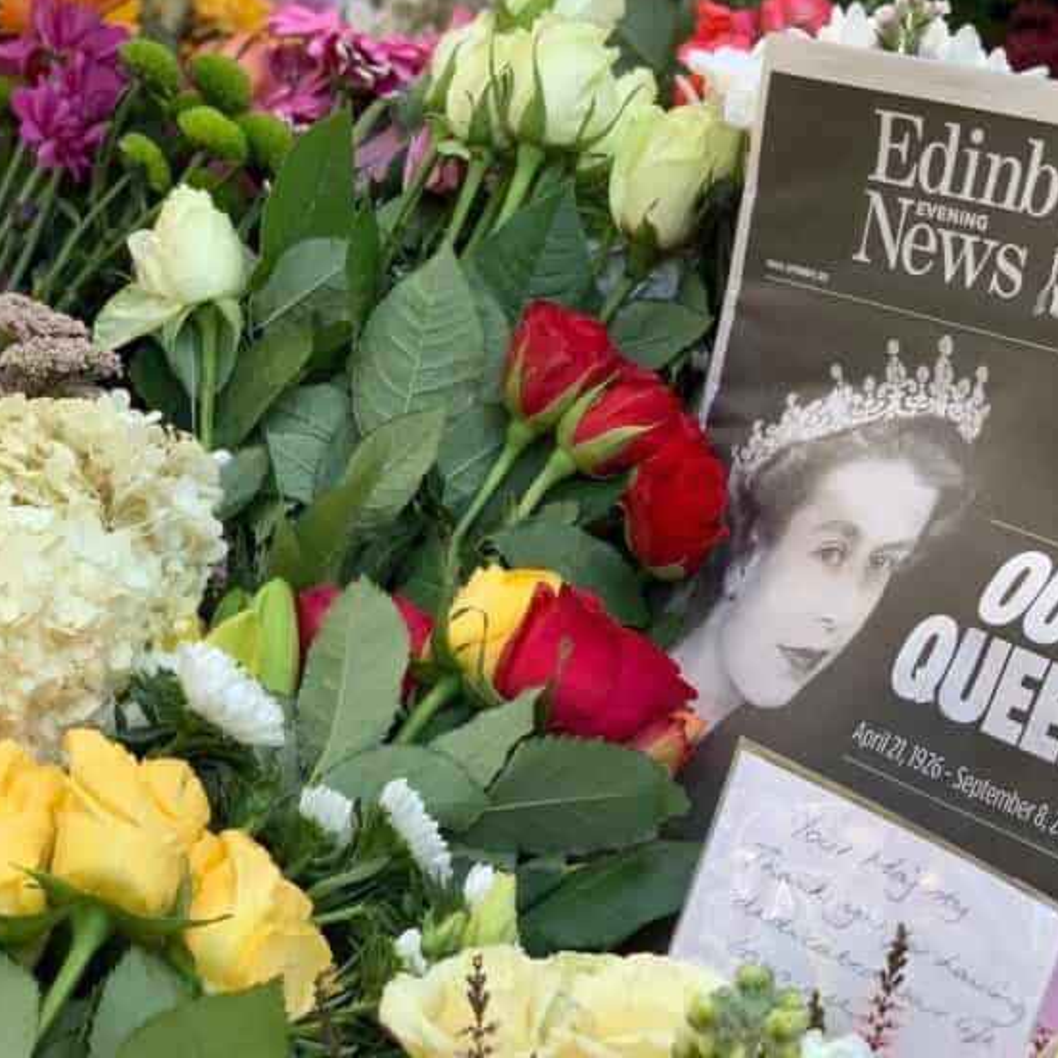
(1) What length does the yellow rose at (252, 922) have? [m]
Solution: About 0.062 m
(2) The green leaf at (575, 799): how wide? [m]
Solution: About 0.039 m
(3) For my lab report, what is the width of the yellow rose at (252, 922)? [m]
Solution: About 0.038 m
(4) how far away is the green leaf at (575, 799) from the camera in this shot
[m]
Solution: About 1.096 m
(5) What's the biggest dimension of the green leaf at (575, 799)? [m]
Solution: About 0.067 m
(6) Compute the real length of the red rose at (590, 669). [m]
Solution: About 0.060 m
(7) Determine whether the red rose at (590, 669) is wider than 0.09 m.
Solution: No
